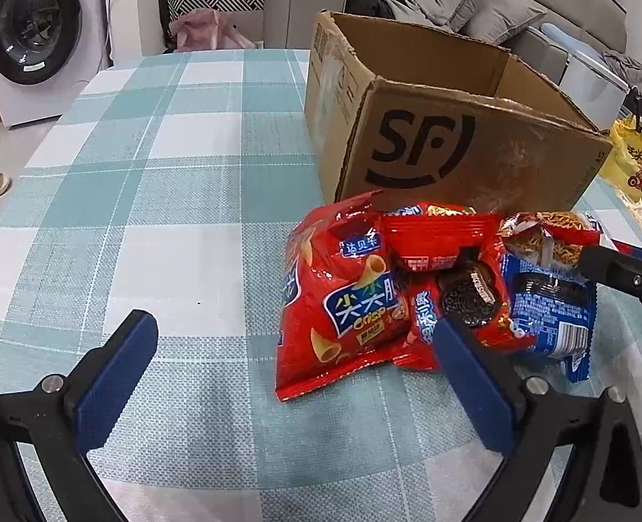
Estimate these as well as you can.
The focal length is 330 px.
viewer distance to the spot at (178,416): 17cm
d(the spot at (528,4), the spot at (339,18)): 201cm
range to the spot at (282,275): 24cm
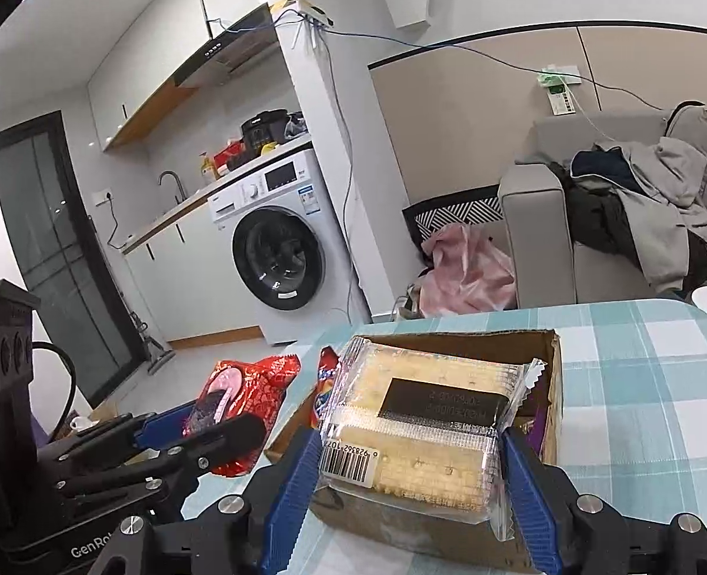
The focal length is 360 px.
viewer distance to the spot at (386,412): 12cm
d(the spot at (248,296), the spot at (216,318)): 44cm
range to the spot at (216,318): 245cm
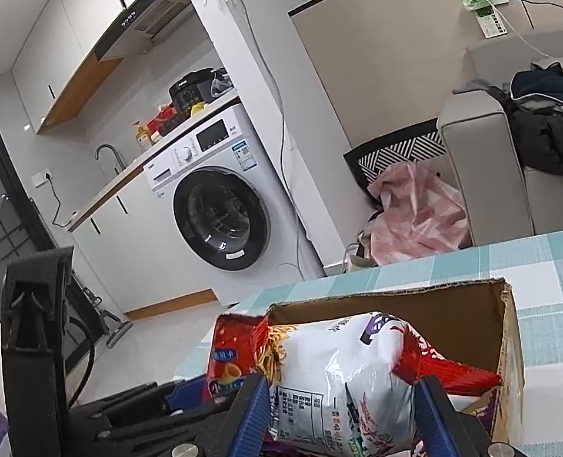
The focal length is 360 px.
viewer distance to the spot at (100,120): 274cm
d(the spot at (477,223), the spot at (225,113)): 114cm
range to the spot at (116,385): 202cm
